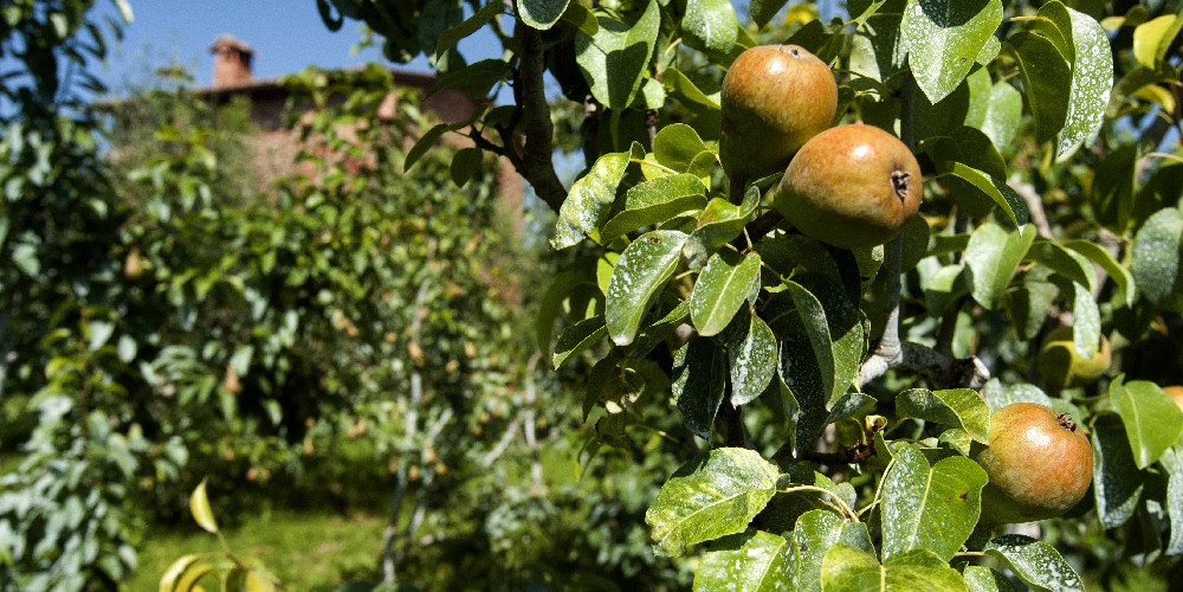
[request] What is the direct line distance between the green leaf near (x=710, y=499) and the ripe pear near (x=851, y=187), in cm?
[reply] 17.0 cm
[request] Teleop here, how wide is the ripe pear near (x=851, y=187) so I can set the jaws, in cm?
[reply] 6.7 cm
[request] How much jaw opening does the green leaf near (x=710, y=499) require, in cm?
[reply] 4.1 cm
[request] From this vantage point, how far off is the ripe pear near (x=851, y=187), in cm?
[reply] 48.5 cm
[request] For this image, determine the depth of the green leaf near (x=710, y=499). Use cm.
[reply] 54.2 cm
